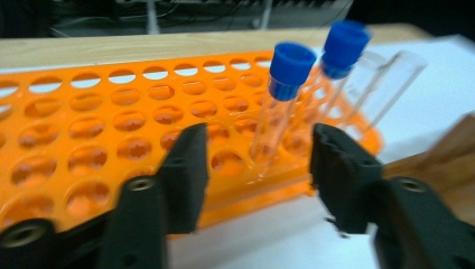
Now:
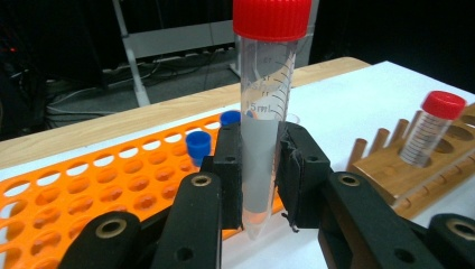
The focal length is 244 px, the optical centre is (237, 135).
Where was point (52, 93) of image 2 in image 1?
[57, 14]
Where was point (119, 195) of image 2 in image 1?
[139, 125]
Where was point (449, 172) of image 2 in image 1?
out of view
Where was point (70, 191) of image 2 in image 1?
[73, 107]
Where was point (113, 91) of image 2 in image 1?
[124, 25]
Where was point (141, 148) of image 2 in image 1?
[172, 73]
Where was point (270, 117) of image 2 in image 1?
moved
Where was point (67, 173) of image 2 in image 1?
[72, 83]
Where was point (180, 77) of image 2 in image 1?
[198, 24]
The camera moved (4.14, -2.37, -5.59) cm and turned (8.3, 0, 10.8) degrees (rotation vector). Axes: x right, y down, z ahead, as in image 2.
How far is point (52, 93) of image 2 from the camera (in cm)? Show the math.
Match in image 1: (57, 14)
Lens distortion: small
Without the rotation = (57, 14) rotated by (-8.3, 0, -10.8) degrees = (50, 88)
Shift in y = 88 - 93 = -5 px, too small to triangulate
Depth by eye ≈ 168.2 cm
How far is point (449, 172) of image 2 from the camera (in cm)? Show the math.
Match in image 1: out of view, so can't triangulate
Depth by eye ≈ 26.1 cm
